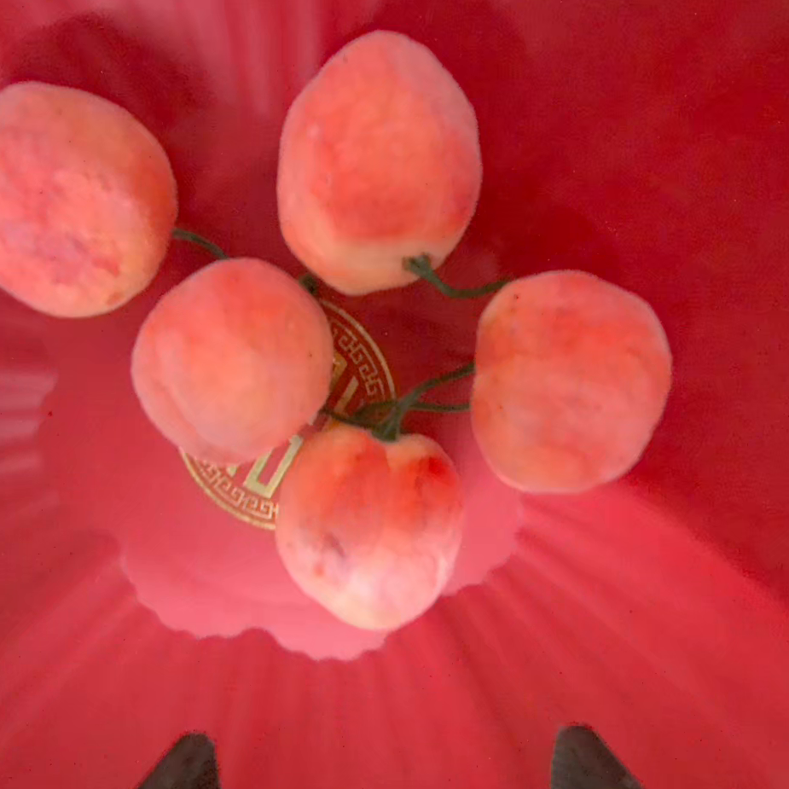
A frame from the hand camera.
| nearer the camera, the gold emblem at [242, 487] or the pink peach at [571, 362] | The pink peach |
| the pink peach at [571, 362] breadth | 0.036 m |
